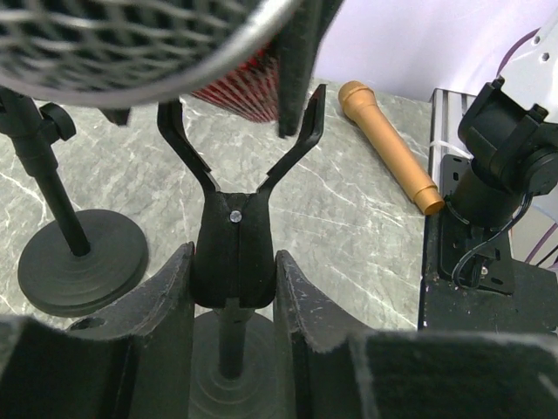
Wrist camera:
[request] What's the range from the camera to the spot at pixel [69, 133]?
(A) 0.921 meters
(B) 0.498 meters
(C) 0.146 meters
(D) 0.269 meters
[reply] D
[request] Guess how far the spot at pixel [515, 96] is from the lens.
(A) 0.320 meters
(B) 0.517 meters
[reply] A
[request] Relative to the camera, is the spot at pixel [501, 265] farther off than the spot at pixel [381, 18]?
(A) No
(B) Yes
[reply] A
